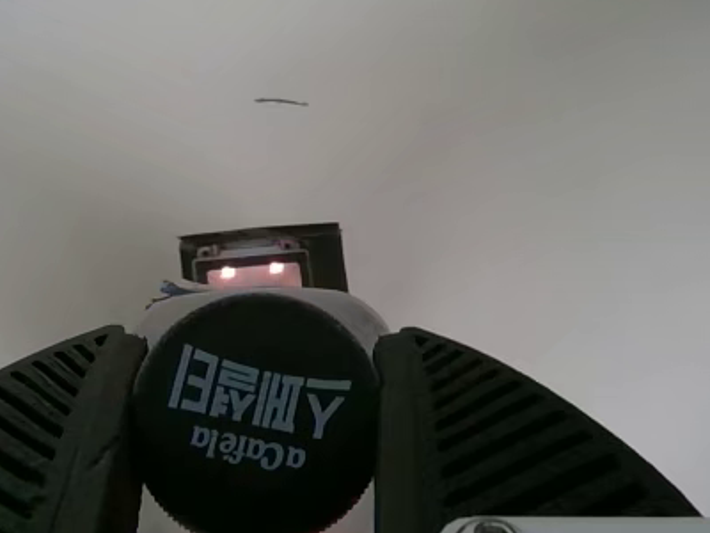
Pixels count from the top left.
Which one is less deep in the scene, the surface at x=300, y=77 or the round black cap at x=256, y=485?
The round black cap at x=256, y=485.
Measure the straight-line distance from the round black cap at x=256, y=485 to the surface at x=178, y=482. (Unit: mm) A rough figure will do.
12 millimeters.
How far is the surface at x=519, y=436 from me, looking through this camera, in mm? A rough figure will do.
95 millimeters.
From where the camera is, is the surface at x=377, y=178 the more distant one compared to the surface at x=178, y=482? Return a boolean.
True
Range to the surface at x=709, y=231, in mm? A rough figure will do.
355 millimeters.
